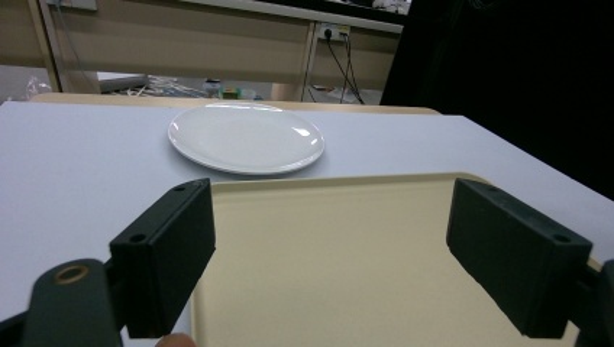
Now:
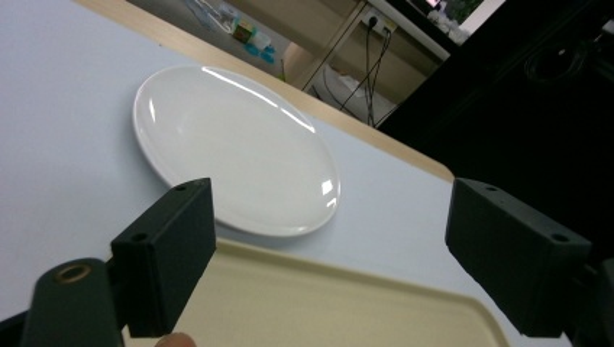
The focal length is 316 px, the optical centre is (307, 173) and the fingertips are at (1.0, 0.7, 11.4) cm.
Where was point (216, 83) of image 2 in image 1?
[217, 110]
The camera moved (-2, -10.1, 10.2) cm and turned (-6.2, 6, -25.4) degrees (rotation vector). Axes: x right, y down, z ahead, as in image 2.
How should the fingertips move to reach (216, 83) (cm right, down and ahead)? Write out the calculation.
In image 1: (217, 110)
Lens distortion: small
Corrected for the turn = (217, 110) rotated by (6.2, -6, 25.4) degrees = (224, 29)
Disparity in y = 29 - 83 = -54 px
Pixels from centre = 29 - 173 = -144 px
Depth = (focal length · move down - pixels from centre · move ahead) / disparity = (316 · (-10.1) - (-144) · 10.2) / (-54) = (-3191.6 - (-1468.8)) / (-54) = -1722.8 / (-54) = 31.9 cm
Right of the camera = (x - centre x) · depth / focal length = (216 - 307) · 31.9 / 316 = -9.2 cm
Down from the camera = (y - centre y) · depth / focal length = (83 - 173) · 31.9 / 316 = -9.1 cm
Offset = (right, down, depth) - fingertips = (-9.2, -9.1, 31.9) - (1.0, 0.7, 11.4) = (-10.2, -9.8, 20.5) cm
Between the fingers? no
